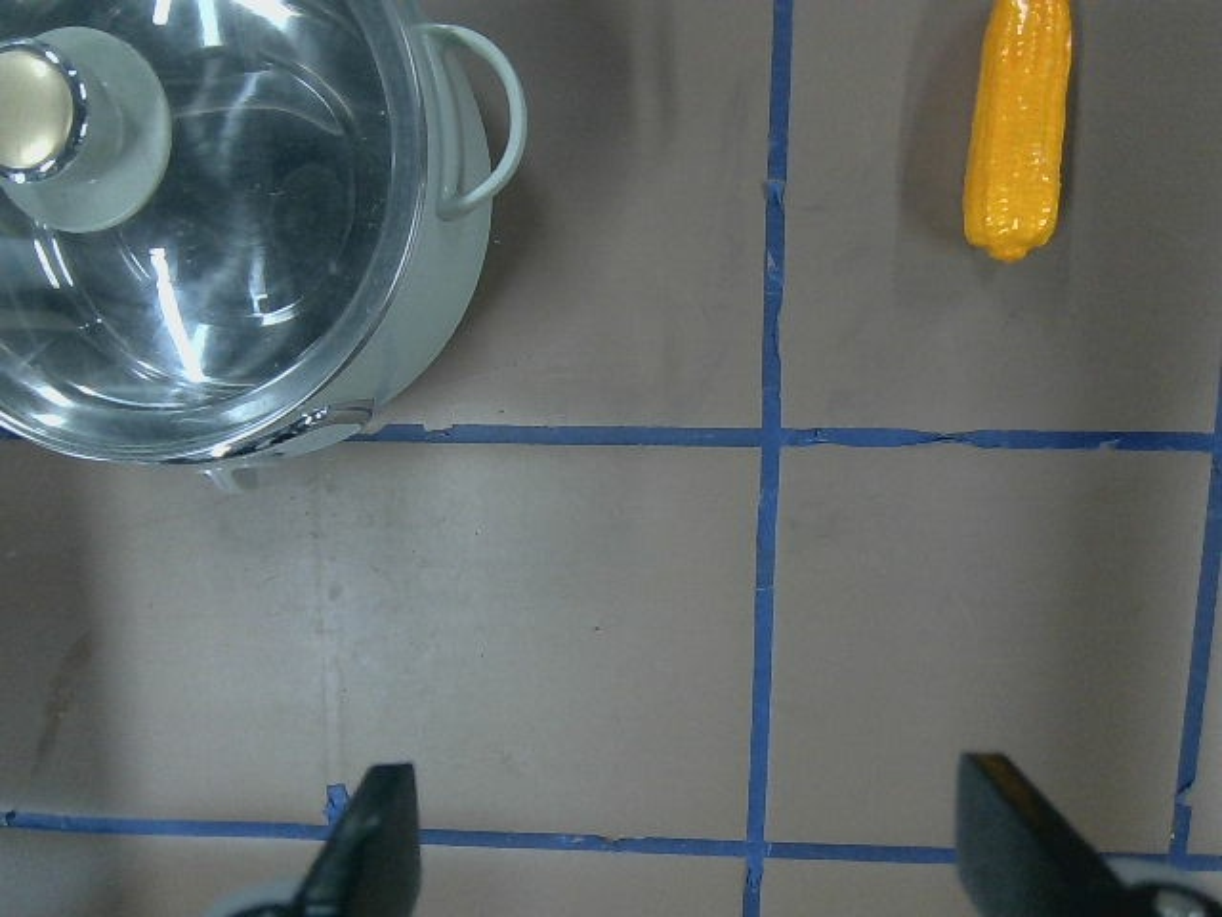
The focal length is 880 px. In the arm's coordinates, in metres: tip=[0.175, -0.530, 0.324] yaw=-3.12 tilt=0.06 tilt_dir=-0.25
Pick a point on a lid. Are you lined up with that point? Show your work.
Lid: at (146, 281)
Where the gripper would land: (675, 519)
Error right in the image ≈ -0.232 m
Error up in the image ≈ 0.123 m
Image right, in the arm's axes = (cos(yaw), sin(yaw)) = (cos(-3.12), sin(-3.12)) = (-1.000, -0.022)
Image up, in the arm's axes = (-sin(yaw), cos(yaw)) = (0.022, -1.000)
Move = error right · image right + error up · image up = -0.232 · (-1.000, -0.022) + 0.123 · (0.022, -1.000) = (0.235, -0.118) m
Goal = tip + move = (0.175, -0.530) + (0.235, -0.118) = (0.410, -0.648) m
Length of the move = √(0.235² + (-0.118)²) = 0.263 m
Lined up (within 0.02 m)? 0.263 ≥ 0.02, so no
